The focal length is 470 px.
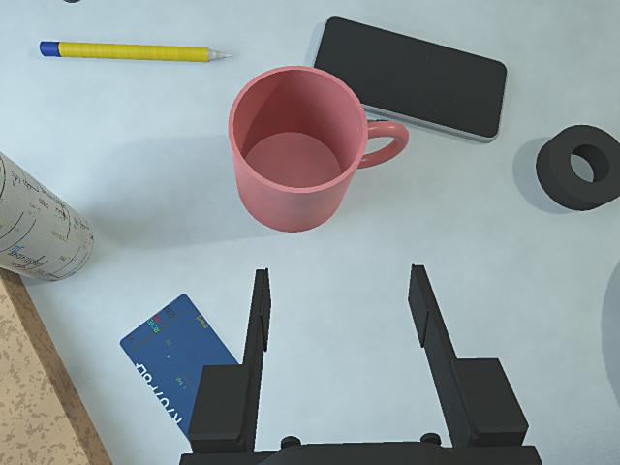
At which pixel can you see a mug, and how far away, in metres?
(301,145), 0.362 metres

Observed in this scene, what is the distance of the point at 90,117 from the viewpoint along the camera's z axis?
0.36 meters

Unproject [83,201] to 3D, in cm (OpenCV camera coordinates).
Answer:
(-16.4, -2.3, 34.0)

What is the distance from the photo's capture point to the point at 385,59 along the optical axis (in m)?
0.39

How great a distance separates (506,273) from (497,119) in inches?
4.93

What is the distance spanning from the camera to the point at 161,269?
0.33m

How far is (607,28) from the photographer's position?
42.4 cm

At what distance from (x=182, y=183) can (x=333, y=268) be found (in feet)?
0.42

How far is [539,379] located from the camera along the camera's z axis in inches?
13.19

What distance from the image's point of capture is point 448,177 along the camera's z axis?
0.37 m

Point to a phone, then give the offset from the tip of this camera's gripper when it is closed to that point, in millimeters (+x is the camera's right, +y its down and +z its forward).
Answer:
(415, 78), offset (74, -146, 191)

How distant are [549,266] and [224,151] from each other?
265 millimetres

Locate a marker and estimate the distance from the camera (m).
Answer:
(130, 51), 0.363 m

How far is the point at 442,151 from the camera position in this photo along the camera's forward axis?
37.6 cm

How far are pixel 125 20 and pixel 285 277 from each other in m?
0.25

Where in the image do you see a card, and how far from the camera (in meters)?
(175, 356), 0.316 meters

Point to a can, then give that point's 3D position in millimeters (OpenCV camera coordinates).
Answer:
(39, 228), at (-147, -2, 254)

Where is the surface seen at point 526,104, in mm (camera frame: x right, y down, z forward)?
(183, -108, 395)

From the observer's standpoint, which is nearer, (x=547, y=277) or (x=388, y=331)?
(x=388, y=331)

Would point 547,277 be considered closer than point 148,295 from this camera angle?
No

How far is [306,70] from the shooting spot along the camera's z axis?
287mm

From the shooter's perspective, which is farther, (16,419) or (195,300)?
(195,300)
